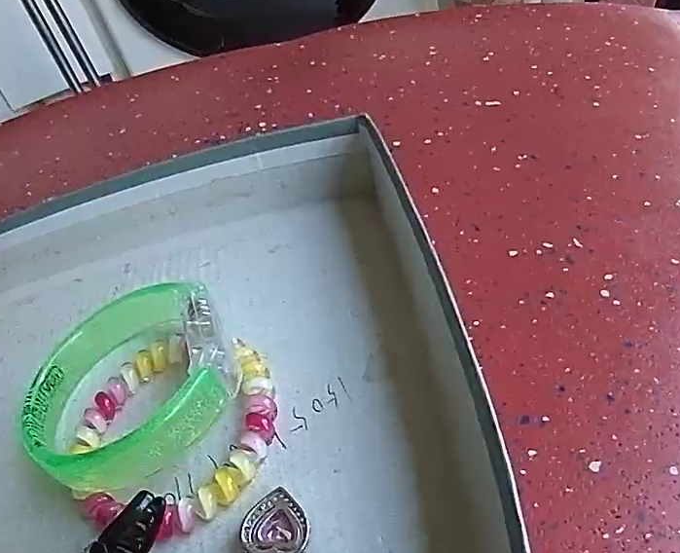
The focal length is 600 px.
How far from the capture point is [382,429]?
165 mm

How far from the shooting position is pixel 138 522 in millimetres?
135

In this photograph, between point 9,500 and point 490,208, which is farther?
point 490,208

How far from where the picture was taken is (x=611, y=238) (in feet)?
0.70

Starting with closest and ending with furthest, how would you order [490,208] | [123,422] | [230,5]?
[123,422] → [490,208] → [230,5]

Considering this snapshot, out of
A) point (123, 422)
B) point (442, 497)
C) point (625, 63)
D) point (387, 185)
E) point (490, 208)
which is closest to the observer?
point (442, 497)

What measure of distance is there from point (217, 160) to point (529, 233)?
120 millimetres

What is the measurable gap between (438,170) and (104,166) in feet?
0.57

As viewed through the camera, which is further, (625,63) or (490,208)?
(625,63)

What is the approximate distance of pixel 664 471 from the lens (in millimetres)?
148

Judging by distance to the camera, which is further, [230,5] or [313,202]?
[230,5]

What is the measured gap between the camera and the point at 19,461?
174 millimetres

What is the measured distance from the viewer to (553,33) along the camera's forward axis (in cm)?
33.8

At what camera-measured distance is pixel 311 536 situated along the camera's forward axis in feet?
0.47

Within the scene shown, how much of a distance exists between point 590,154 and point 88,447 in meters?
0.23

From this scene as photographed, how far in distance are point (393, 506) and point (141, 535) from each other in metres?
0.07

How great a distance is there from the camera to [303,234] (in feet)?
0.75

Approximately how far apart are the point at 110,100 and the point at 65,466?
0.970 feet

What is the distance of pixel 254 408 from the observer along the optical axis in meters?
0.17

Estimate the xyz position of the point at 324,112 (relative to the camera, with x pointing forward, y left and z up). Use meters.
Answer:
(0.299, 0.005, 0.084)

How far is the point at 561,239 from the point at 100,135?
26.2 centimetres

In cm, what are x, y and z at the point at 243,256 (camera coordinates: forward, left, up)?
(22.6, 3.6, 0.8)

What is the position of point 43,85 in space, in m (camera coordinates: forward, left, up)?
(1.080, 0.571, 0.424)
